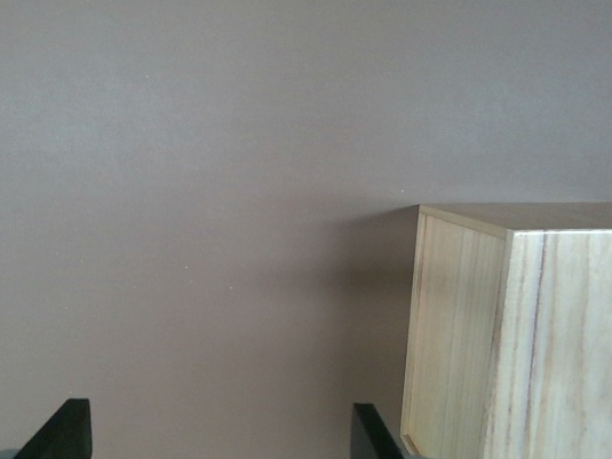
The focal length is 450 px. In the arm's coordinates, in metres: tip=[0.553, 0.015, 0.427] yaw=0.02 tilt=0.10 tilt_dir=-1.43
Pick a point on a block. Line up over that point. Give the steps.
Block: pixel (509, 382)
Going straight down, the gripper lands at: (237, 247)
Offset right in the image ≈ 0.255 m
Offset up in the image ≈ -0.101 m
Image right, in the arm's axes = (cos(yaw), sin(yaw)) = (cos(0.02), sin(0.02)) = (1.000, 0.020)
Image up, in the arm's axes = (-sin(yaw), cos(yaw)) = (-0.020, 1.000)
Move = offset right × image right + offset up × image up = 0.255 × (1.000, 0.020) + (-0.101) × (-0.020, 1.000) = (0.257, -0.096) m
Goal = tip + move = (0.553, 0.015) + (0.257, -0.096) = (0.810, -0.081) m
Distance to move = √(0.257² + (-0.096)²) = 0.274 m
Lined up before the move (within 0.02 m)? 0.274 ≥ 0.02, so no
